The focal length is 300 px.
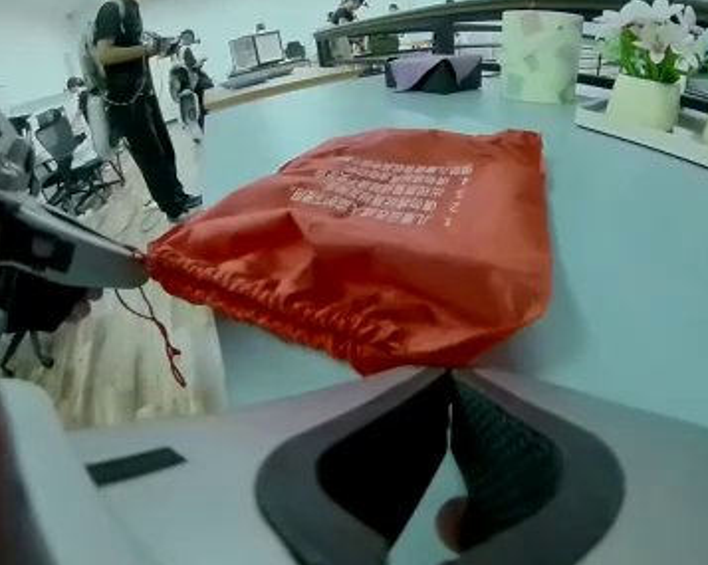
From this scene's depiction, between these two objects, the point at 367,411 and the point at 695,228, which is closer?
the point at 367,411

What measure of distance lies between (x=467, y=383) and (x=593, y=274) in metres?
0.132

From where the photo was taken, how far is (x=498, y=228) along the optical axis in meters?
0.160

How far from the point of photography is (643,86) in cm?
21.7

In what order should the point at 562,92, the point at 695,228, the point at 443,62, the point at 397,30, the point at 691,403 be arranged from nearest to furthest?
1. the point at 691,403
2. the point at 695,228
3. the point at 562,92
4. the point at 443,62
5. the point at 397,30

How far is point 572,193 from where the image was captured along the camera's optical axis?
21.3cm

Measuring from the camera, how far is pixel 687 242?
0.440 ft

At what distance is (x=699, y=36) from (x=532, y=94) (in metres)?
0.341

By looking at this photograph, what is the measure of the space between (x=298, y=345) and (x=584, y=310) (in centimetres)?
16.1

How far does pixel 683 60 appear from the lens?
0.472 ft

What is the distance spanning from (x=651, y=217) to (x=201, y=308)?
36.1 centimetres

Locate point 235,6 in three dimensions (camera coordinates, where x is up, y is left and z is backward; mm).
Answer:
(4458, 2471, -3999)

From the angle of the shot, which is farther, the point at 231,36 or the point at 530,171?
the point at 231,36

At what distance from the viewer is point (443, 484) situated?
4.83 inches

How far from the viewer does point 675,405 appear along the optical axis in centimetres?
8.4

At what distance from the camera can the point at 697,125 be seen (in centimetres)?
22.3

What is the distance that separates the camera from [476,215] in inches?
6.87

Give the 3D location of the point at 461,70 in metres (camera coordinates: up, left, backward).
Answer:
(0.484, -0.216, -0.542)

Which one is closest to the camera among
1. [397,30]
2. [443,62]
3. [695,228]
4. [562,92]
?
[695,228]

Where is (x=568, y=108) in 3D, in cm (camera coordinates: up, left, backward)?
(32.7, -38.7, -39.7)

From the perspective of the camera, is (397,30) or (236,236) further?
(397,30)

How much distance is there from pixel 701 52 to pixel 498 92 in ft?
1.491

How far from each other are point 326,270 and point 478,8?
1.063m
